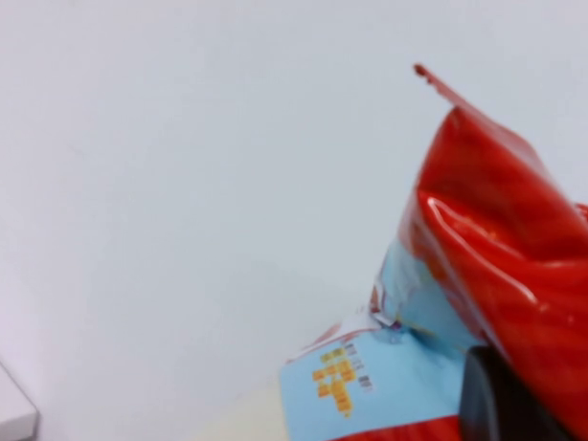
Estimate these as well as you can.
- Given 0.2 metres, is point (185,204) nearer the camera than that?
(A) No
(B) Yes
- A
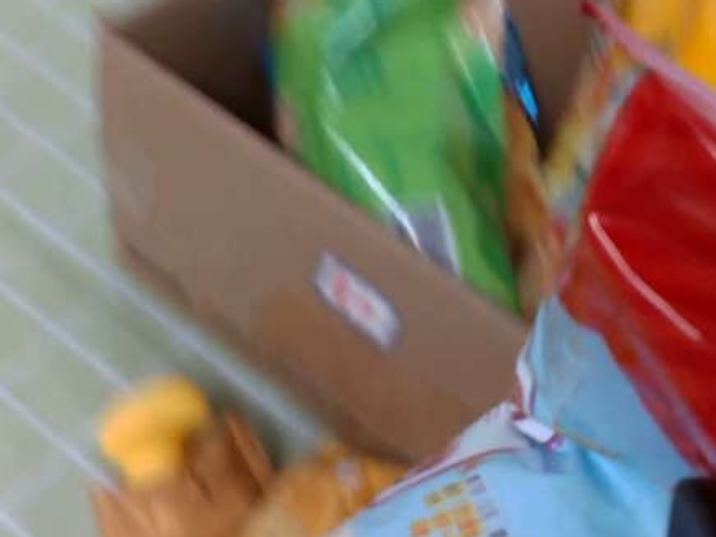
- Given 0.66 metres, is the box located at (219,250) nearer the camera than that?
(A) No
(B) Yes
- B
